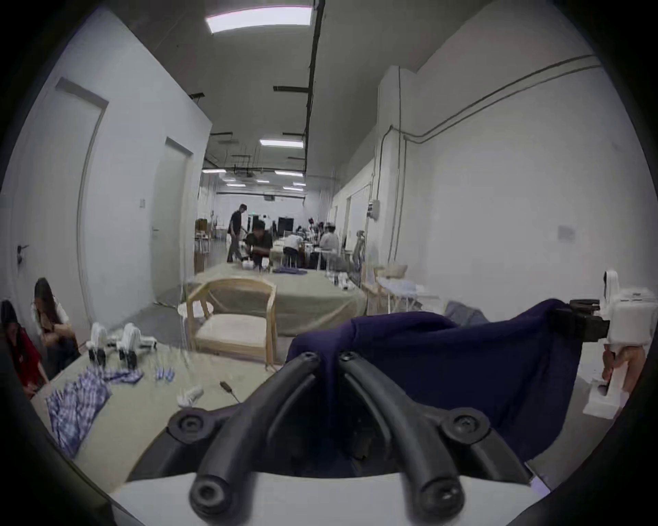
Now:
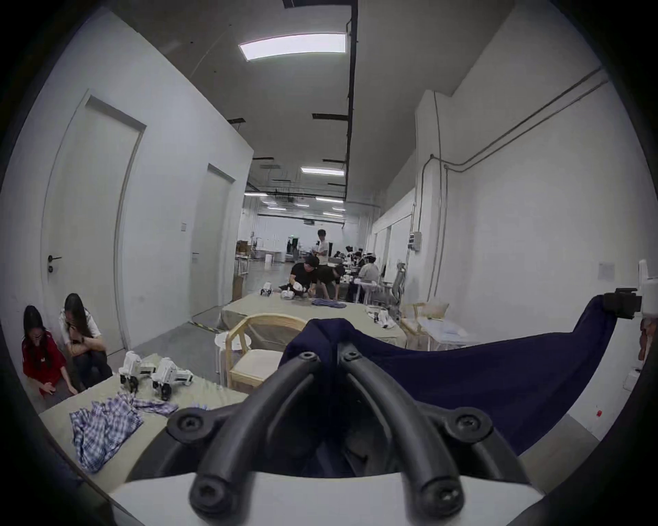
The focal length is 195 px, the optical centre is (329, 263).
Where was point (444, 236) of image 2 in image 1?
[402, 203]
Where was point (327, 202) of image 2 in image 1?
[287, 176]
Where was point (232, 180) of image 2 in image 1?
[190, 153]
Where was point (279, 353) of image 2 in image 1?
[239, 318]
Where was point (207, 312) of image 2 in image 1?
[171, 291]
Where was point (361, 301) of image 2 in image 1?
[322, 269]
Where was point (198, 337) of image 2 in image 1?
[163, 316]
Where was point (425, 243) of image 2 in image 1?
[384, 211]
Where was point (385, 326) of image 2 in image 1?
[344, 288]
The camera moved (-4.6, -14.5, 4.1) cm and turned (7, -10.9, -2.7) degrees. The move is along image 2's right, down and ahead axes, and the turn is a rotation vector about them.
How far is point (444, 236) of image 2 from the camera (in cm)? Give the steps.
Same point in image 1: (402, 203)
Lens distortion: too large to triangulate
Estimated depth ≈ 319.0 cm
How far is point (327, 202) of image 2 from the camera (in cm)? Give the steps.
Same point in image 1: (287, 176)
Lens distortion: too large to triangulate
Estimated depth ≈ 725.0 cm
